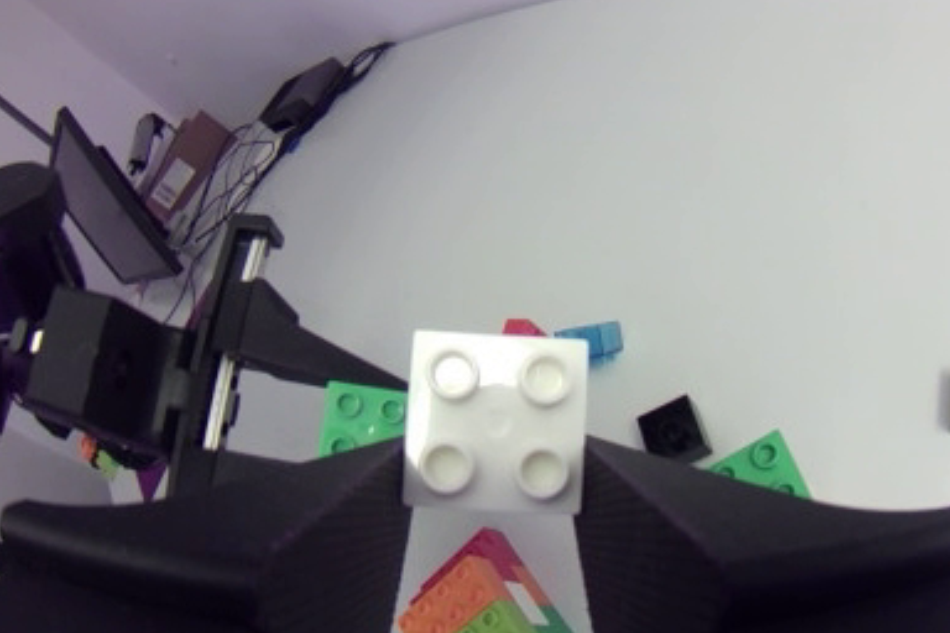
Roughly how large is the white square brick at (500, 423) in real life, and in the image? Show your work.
Actual span ≈ 3.1 cm
Edges: (406, 418), (584, 428)
Apparent span = sqrt((584 - 406)^2 + (428 - 418)^2) = 178 px
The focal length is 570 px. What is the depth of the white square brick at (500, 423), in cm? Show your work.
Depth = focal length * actual span / apparent span = 570 * 3.1 / 178 = 9.9 cm
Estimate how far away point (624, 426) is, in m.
0.324
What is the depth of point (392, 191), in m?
0.650
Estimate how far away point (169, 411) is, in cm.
18.3
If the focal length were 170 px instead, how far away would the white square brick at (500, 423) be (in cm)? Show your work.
Depth = focal length * actual span / apparent span = 170 * 3.1 / 178 = 3.0 cm
